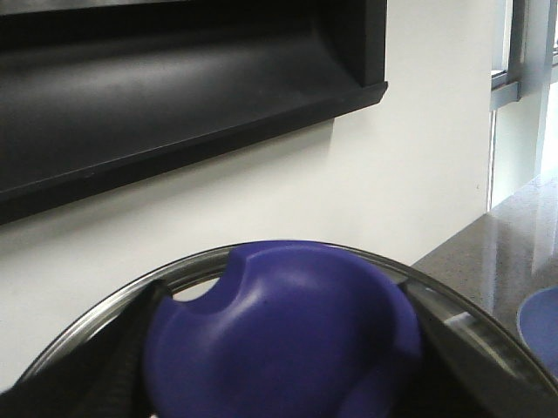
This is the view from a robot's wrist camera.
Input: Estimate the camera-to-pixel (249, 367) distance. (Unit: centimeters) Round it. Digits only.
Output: 9
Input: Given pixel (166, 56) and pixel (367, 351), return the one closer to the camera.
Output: pixel (367, 351)
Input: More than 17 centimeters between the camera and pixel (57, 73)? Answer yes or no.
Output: Yes
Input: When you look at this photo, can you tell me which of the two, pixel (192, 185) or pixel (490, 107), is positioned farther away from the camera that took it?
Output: pixel (490, 107)
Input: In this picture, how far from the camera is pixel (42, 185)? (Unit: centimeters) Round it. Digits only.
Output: 27
